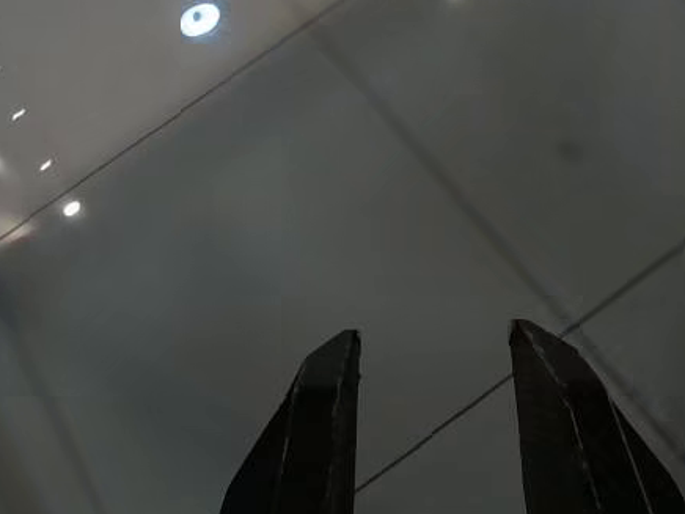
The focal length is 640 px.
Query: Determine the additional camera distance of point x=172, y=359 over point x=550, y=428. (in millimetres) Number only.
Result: 774
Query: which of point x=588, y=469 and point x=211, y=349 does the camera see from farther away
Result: point x=211, y=349
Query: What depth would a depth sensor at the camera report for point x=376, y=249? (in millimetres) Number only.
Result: 856
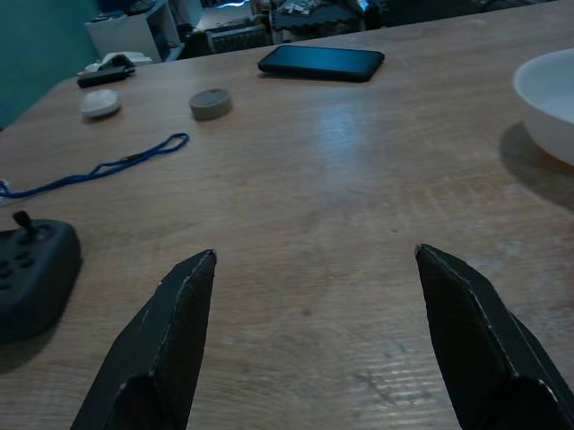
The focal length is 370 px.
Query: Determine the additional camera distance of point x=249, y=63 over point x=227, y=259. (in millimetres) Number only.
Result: 319
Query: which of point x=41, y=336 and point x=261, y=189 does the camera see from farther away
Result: point x=261, y=189
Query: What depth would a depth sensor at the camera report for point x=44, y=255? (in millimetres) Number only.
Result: 239
